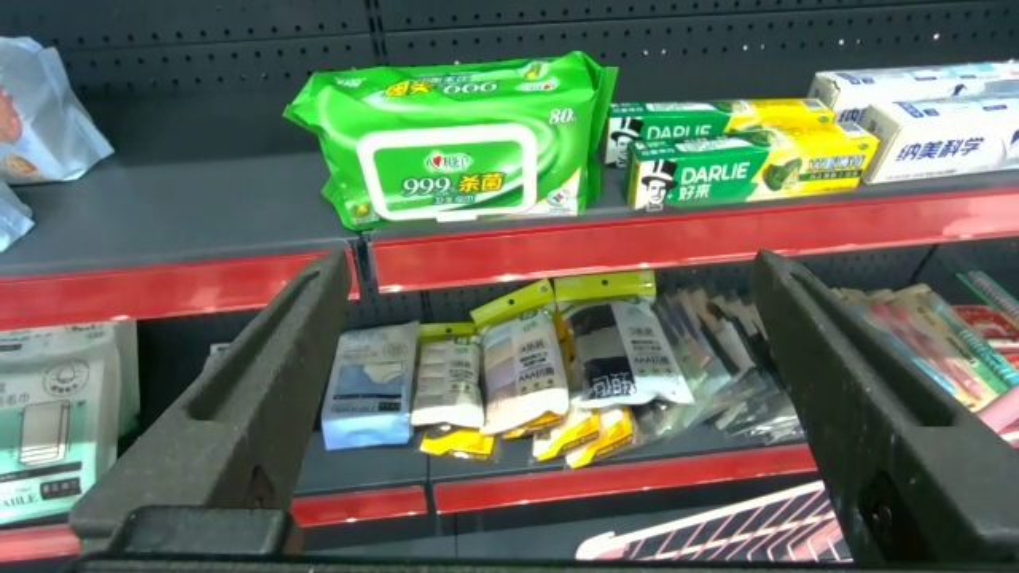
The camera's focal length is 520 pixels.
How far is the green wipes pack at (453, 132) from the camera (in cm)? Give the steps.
Actual span ≈ 11.2 cm
Edge pixels: (448, 65), (460, 221)
Apparent span = √((460 - 448)² + (221 - 65)²) = 156 px
Distance from the camera = focal length × actual span / apparent span = 520 × 11.2 / 156 = 37.3 cm
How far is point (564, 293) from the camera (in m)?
0.884
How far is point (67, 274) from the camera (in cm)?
39.3
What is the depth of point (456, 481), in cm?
78.0
